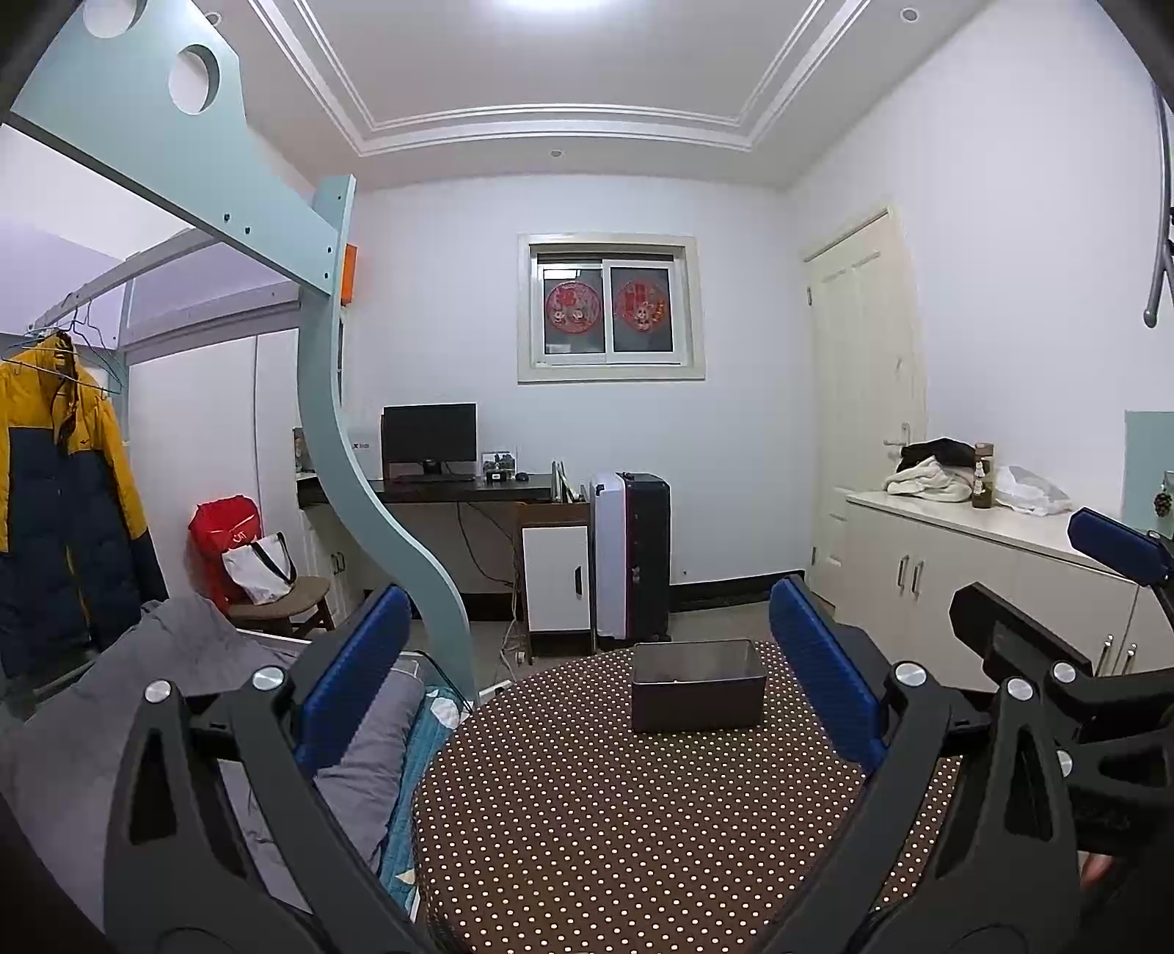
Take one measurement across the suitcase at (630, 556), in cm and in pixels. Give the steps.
Physical size ≈ 32.2 cm
Endpoints: (594, 558), (669, 555)
Apparent size = √((669 - 594)² + (558 - 555)²) = 75 px
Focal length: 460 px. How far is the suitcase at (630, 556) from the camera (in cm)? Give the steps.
Depth = focal length · physical size / apparent size = 460 · 32.2 / 75 = 197.5 cm
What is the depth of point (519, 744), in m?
0.390
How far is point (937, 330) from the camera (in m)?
1.336
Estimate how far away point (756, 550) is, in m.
2.465
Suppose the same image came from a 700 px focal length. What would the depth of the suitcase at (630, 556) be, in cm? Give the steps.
Depth = focal length · physical size / apparent size = 700 · 32.2 / 75 = 300.5 cm
